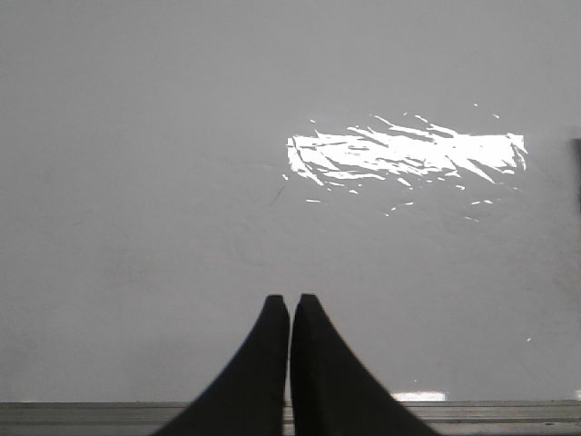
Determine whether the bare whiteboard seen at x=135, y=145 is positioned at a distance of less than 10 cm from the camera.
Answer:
Nope
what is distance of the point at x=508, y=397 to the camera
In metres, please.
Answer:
About 0.250 m from the camera.
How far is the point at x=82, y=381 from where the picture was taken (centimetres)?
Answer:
I'd say 23.8 cm.
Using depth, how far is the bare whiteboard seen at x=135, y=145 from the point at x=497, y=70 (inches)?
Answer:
Approximately 10.4 in.
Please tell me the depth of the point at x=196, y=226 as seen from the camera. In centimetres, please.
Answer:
Roughly 27.4 cm from the viewpoint.
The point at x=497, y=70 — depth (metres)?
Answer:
The camera is 0.335 m from the point at x=497, y=70.
